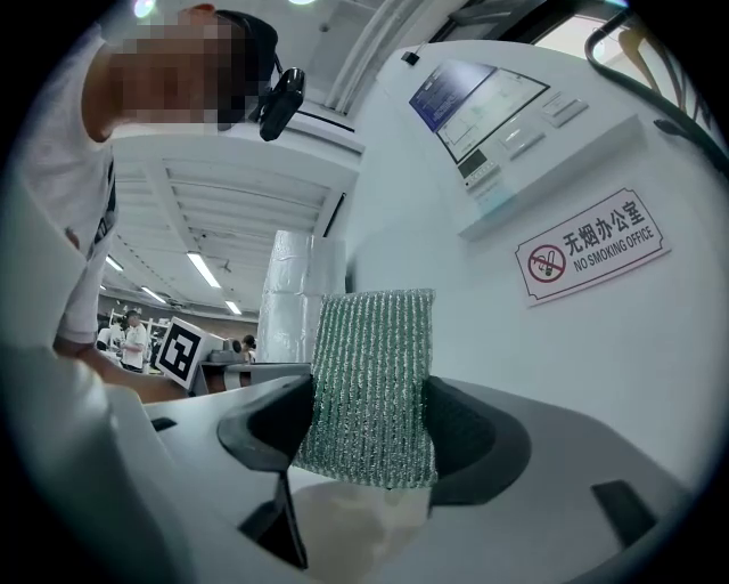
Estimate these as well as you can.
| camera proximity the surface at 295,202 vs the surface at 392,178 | the surface at 392,178 |
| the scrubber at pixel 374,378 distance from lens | 8.8 cm |
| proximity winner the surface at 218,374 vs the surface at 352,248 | the surface at 218,374 |
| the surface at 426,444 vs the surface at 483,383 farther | the surface at 483,383 |
